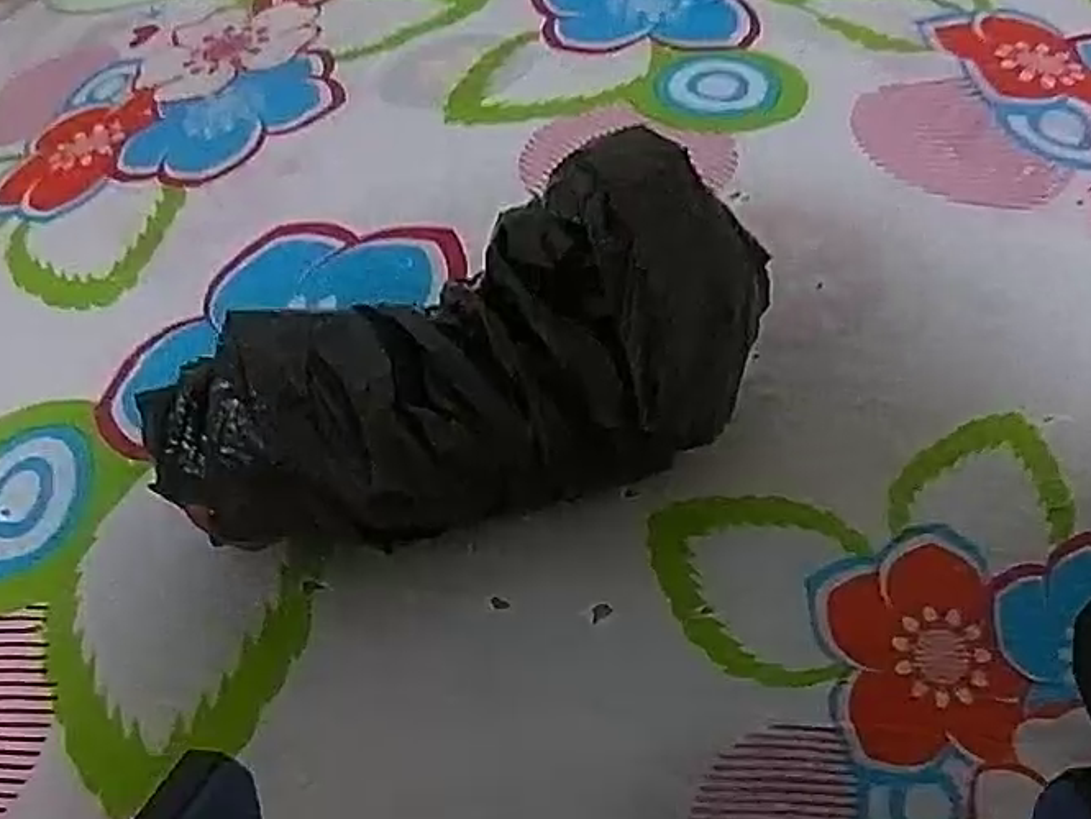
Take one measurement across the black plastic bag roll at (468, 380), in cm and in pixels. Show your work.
Actual size ≈ 10.5 cm
Edges: (189, 514), (757, 242)
Apparent size = √((757 − 189)² + (514 − 242)²) = 630 px
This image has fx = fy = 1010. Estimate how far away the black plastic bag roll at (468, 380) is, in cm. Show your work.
Depth = focal length × actual size ÷ apparent size = 1010 × 10.5 ÷ 630 = 16.8 cm
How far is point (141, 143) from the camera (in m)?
0.272
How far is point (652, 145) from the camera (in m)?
0.166
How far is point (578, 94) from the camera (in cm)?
26.5
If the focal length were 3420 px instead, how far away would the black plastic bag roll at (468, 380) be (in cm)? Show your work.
Depth = focal length × actual size ÷ apparent size = 3420 × 10.5 ÷ 630 = 57.0 cm
